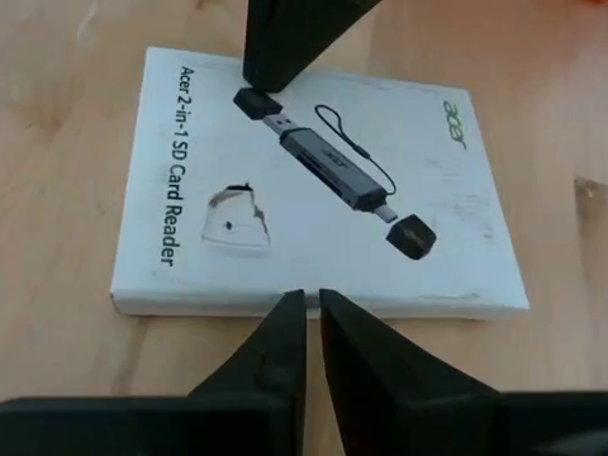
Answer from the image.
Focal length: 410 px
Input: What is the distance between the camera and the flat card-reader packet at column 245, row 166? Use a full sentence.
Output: The range from the camera to the flat card-reader packet at column 245, row 166 is 116 mm.
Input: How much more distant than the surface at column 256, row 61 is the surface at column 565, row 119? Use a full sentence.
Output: Subtracting the depth of the surface at column 256, row 61 from that of the surface at column 565, row 119 gives 49 mm.
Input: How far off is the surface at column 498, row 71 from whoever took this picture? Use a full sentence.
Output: The camera is separated from the surface at column 498, row 71 by 179 mm.
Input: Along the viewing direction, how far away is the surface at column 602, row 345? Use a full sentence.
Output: The surface at column 602, row 345 sits 135 mm from the camera.
